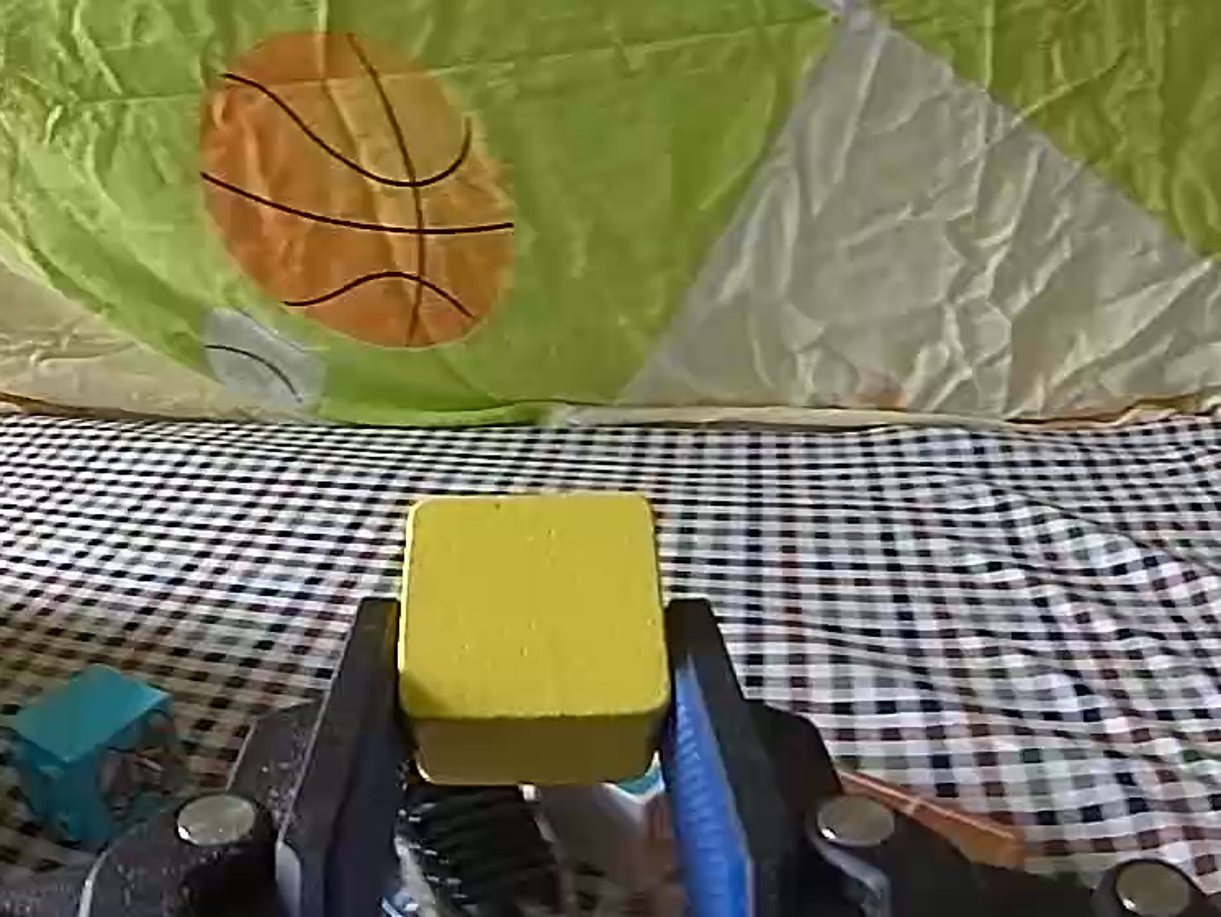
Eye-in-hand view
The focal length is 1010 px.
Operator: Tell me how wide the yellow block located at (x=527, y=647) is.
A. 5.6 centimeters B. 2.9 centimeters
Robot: B
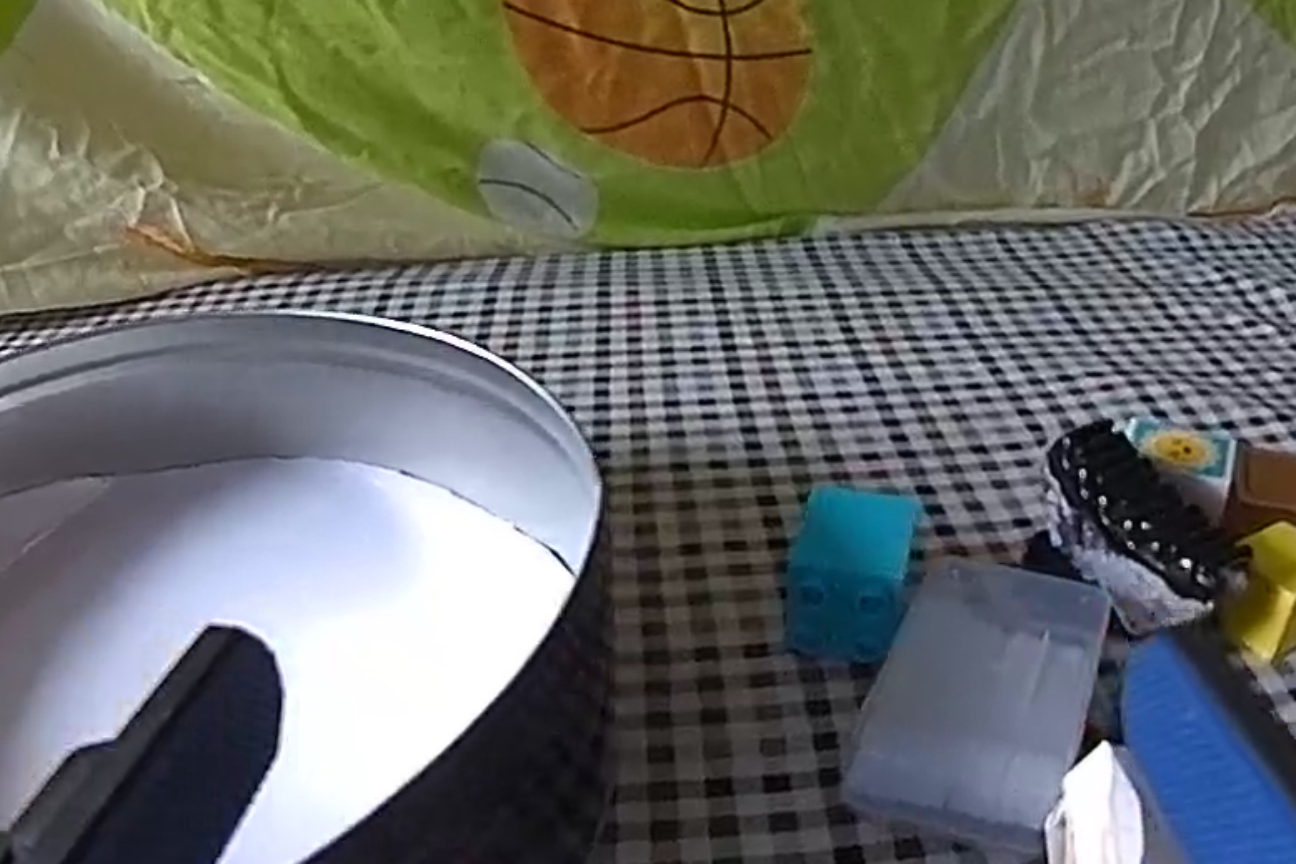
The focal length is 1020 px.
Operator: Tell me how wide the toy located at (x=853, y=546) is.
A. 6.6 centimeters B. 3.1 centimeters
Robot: B
